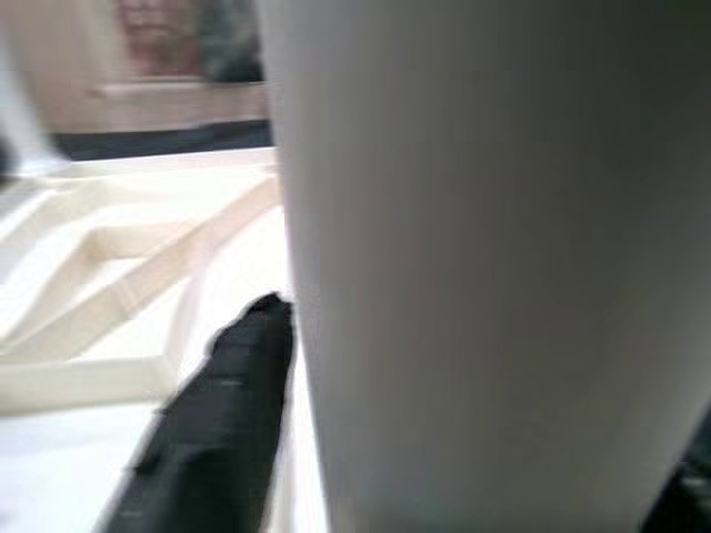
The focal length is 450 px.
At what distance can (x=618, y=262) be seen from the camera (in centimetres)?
4.0

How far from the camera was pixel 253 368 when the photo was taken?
0.070 m

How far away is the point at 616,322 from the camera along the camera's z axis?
0.140ft

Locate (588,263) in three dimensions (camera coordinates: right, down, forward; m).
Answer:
(0.020, 0.000, 0.040)

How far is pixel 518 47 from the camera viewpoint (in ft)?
0.108

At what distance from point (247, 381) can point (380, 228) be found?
0.035 metres

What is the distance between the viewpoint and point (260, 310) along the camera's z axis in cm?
8.8

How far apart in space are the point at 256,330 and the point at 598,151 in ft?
0.197

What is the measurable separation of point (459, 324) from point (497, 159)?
17 mm

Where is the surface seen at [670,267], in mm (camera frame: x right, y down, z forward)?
(28, 0, 40)

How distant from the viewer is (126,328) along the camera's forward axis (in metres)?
0.284

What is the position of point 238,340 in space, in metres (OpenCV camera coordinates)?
(-0.020, 0.013, 0.075)

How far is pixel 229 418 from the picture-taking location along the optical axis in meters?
0.060

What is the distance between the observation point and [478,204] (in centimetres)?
3.9

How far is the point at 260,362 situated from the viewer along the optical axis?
73mm
